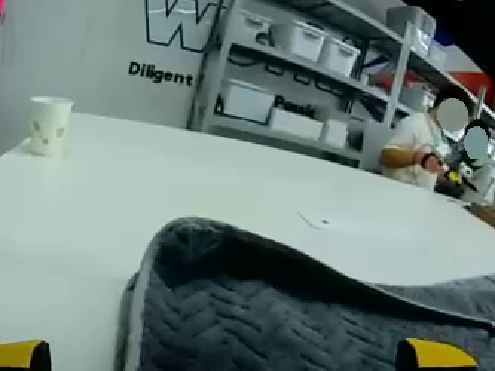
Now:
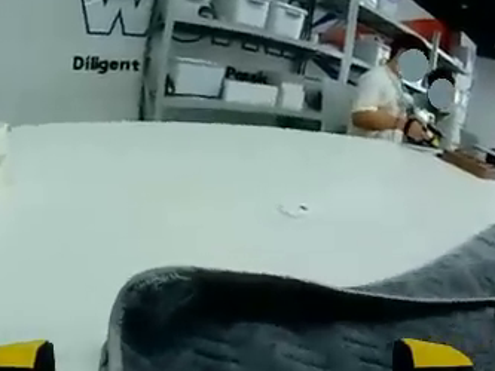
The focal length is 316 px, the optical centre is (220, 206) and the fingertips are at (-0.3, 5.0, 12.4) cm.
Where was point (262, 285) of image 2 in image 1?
[277, 250]
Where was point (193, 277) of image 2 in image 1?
[222, 231]
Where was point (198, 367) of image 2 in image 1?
[211, 305]
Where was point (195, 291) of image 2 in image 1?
[219, 242]
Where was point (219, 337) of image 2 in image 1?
[231, 287]
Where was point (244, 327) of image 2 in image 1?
[254, 283]
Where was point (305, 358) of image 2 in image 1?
[300, 318]
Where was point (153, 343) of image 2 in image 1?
[179, 275]
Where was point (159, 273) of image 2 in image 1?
[196, 221]
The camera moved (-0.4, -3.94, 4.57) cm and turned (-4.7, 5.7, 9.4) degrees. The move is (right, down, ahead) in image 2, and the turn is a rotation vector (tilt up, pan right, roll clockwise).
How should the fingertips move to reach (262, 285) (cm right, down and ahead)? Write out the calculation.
In image 1: (277, 250)
Lens distortion: small
Corrected for the turn = (277, 250) rotated by (4.7, -5.7, -9.4) degrees = (249, 216)
Shift in y = 216 - 285 = -69 px
Pixels from centre = 216 - 206 = 10 px
Depth = (focal length × move down - pixels from centre × move ahead) / shift = (316 × (-3.94) - 10 × 4.57) / (-69) = (-1245.04 - 45.7) / (-69) = -1290.74 / (-69) = 18.7 cm
Right of the camera ≈ 2.6 cm
Down from the camera ≈ 4.9 cm
Offset = (right, down, depth) - fingertips = (2.6, 4.9, 18.7) - (-0.3, 5.0, 12.4) = (2.9, -0.1, 6.3) cm
Would the fingertips close on that exact spot? no
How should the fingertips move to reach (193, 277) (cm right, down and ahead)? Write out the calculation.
In image 1: (222, 231)
Lens distortion: small
Corrected for the turn = (222, 231) rotated by (4.7, -5.7, -9.4) degrees = (193, 207)
Shift in y = 207 - 277 = -70 px
Pixels from centre = 207 - 206 = 1 px
Depth = (focal length × move down - pixels from centre × move ahead) / shift = (316 × (-3.94) - 1 × 4.57) / (-70) = (-1245.04 - 4.57) / (-70) = -1249.61 / (-70) = 17.9 cm
Right of the camera = (x - centre x) × depth / focal length = (193 - 220) × 17.9 / 316 = -1.5 cm
Down from the camera = (y - centre y) × depth / focal length = (277 - 206) × 17.9 / 316 = 4.0 cm
Offset = (right, down, depth) - fingertips = (-1.5, 4.0, 17.9) - (-0.3, 5.0, 12.4) = (-1.2, -1.0, 5.5) cm
Would the fingertips close on that exact spot? no
